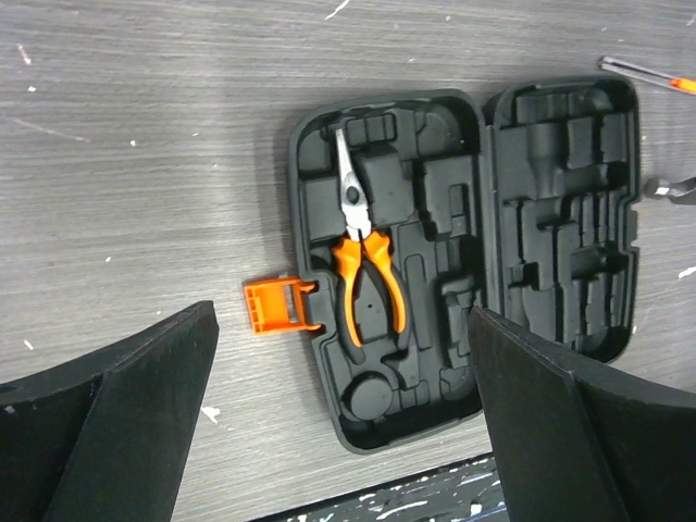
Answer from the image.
> Would moving right or moving left take the gripper away from the case located at 501,201? Answer in JSON.
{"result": "left"}
> Is the pliers located at 375,241 located at a straight-line distance greater than 300 millimeters from the gripper's fingertips? Answer in JSON.
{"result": false}
> Which 3D move takes the case located at 501,201 to the flipped-out orange latch located at 266,296, stated as camera left/right, up/down and forward/back distances? Give it in mm. Use signs: + is right and down and forward. Answer in JSON.
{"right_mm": -170, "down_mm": 68, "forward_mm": -20}
